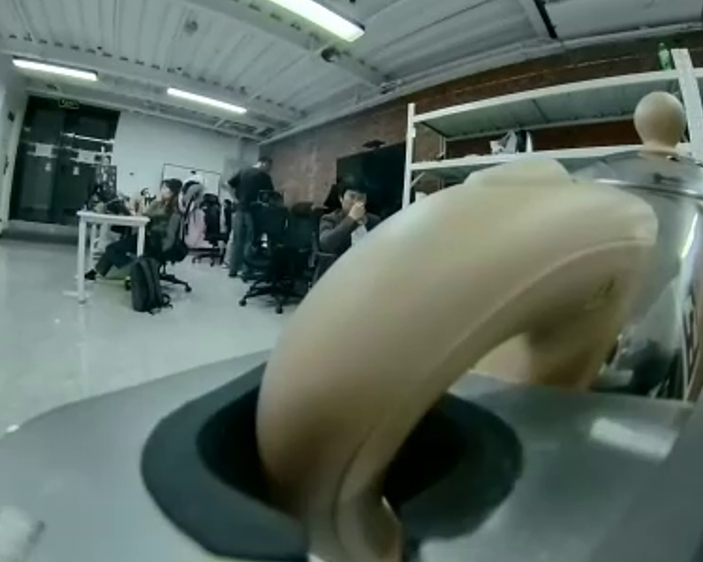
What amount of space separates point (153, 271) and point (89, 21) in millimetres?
2930

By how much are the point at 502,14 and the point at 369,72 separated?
163.9cm

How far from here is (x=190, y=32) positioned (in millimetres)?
1943

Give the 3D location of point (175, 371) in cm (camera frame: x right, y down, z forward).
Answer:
(-91.7, 52.7, 138.6)

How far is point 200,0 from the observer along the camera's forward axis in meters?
1.388

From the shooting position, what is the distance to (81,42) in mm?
1739

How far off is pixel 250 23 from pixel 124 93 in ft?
9.053

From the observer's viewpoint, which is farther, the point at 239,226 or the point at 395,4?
the point at 239,226

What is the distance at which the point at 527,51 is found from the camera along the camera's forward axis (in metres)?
1.687

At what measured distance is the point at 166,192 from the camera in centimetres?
227.2

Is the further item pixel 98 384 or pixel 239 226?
pixel 239 226

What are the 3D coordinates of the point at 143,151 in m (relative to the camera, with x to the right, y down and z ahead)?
(-3.356, -1.933, 3.517)

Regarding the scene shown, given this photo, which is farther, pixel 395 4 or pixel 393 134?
pixel 393 134

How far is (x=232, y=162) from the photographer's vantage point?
14.566 ft

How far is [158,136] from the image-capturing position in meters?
3.601

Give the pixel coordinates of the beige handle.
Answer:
(472, 288)

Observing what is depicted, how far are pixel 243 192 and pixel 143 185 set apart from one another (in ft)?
7.043

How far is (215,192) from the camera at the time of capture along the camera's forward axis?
444.3 centimetres
